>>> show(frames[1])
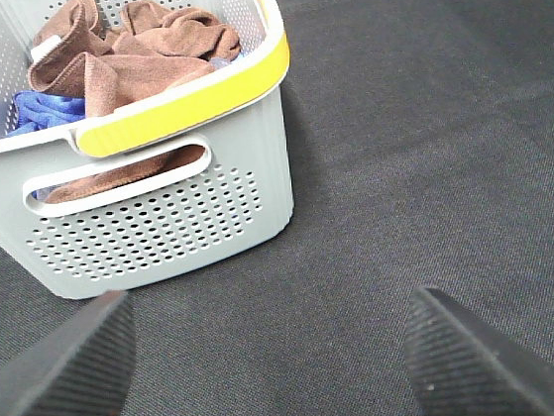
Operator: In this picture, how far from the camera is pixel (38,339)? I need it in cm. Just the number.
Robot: 41
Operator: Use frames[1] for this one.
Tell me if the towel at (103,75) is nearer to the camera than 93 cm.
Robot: yes
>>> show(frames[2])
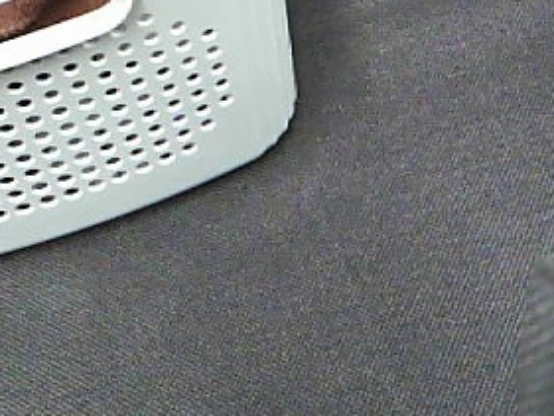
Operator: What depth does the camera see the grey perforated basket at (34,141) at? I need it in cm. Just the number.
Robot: 37
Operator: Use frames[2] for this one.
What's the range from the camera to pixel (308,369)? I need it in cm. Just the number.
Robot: 39
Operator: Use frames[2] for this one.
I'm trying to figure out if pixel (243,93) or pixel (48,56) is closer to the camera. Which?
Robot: pixel (48,56)
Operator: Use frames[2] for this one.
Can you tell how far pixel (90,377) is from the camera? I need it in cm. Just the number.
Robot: 40
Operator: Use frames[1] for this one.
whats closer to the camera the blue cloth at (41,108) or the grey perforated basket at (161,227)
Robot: grey perforated basket
